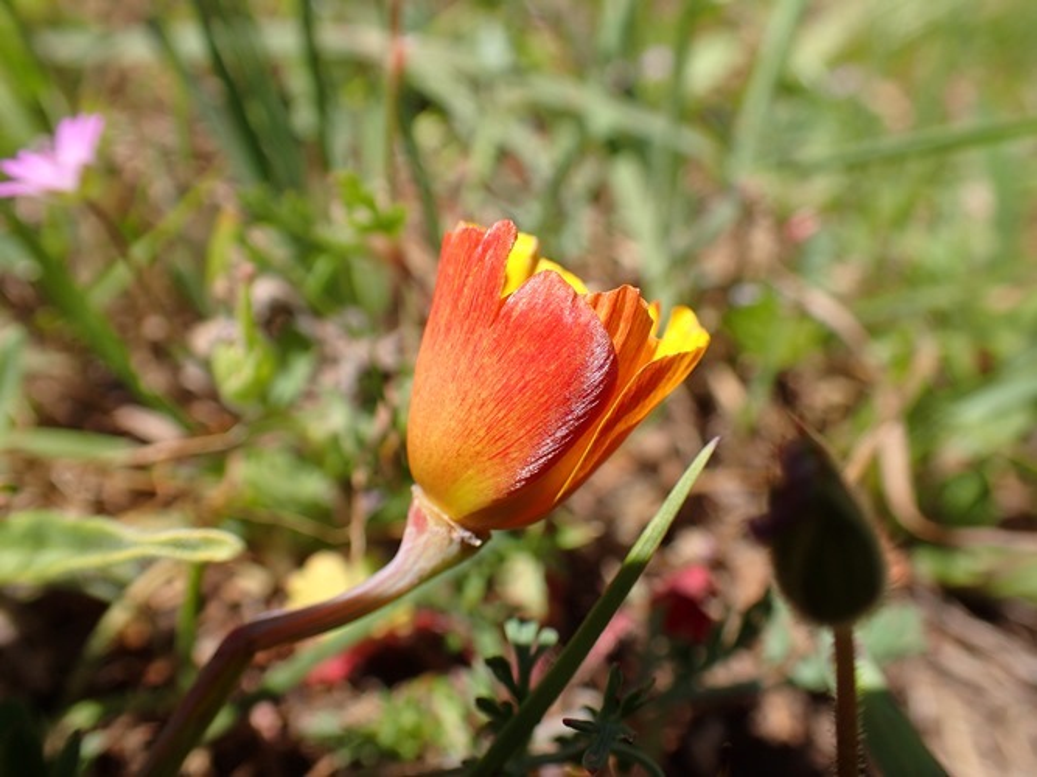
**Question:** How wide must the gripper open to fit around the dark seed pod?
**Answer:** Just about 0.010 m.

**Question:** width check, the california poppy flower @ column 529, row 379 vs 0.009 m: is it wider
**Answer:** Yes

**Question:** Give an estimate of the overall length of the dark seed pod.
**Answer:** Best guess, 0.018 m.

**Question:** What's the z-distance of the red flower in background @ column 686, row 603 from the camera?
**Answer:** 0.194 m from the camera.

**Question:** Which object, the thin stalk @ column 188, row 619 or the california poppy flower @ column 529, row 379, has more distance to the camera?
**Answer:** It would be the thin stalk.

